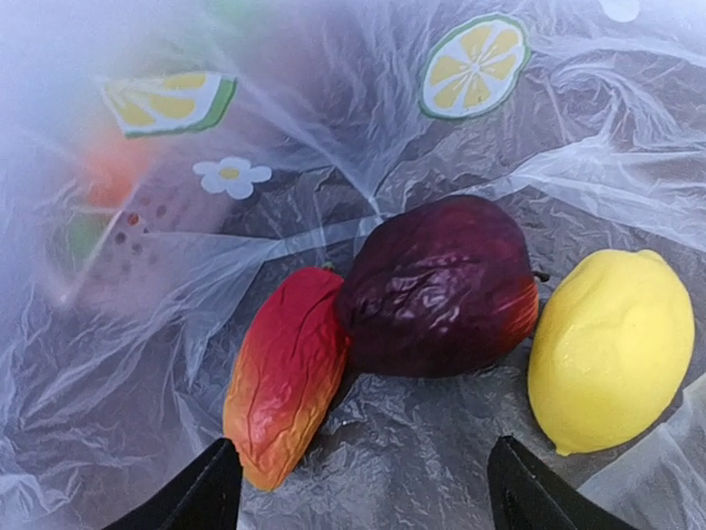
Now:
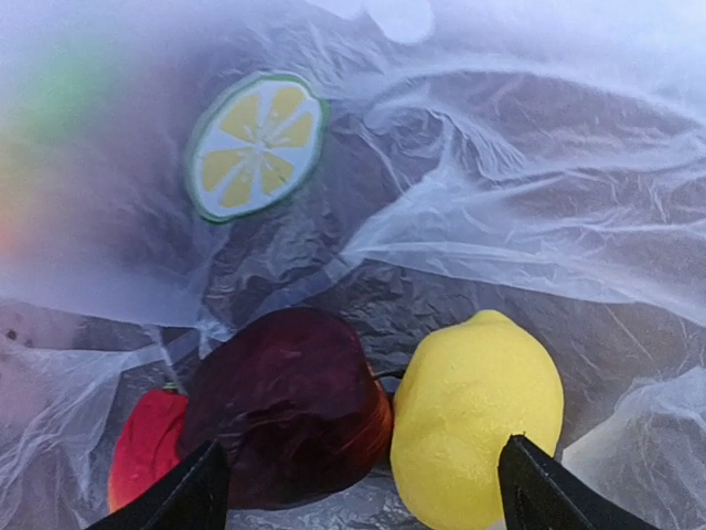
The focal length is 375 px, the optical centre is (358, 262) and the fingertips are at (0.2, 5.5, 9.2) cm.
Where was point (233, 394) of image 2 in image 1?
[411, 245]
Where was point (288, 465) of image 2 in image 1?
[448, 316]
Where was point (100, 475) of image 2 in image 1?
[213, 361]
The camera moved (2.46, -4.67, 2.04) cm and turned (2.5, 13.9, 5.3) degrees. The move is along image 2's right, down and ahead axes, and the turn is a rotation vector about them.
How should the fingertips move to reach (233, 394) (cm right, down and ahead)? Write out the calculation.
Match in image 1: (411, 245)
Lens distortion: too large to triangulate
Depth by eye ≈ 11.4 cm
Right of the camera ≈ -4.1 cm
Down from the camera ≈ 4.4 cm
Offset = (right, down, depth) − fingertips = (-4.1, 4.4, 11.4) − (0.2, 5.5, 9.2) = (-4.3, -1.1, 2.2) cm
Between the fingers? no
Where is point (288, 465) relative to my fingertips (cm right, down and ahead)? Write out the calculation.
Match in image 1: (448, 316)
Lens distortion: too large to triangulate
Depth by eye ≈ 10.6 cm
Right of the camera ≈ -2.2 cm
Down from the camera ≈ 6.4 cm
Offset = (right, down, depth) − fingertips = (-2.2, 6.4, 10.6) − (0.2, 5.5, 9.2) = (-2.4, 0.9, 1.4) cm
Between the fingers? maybe
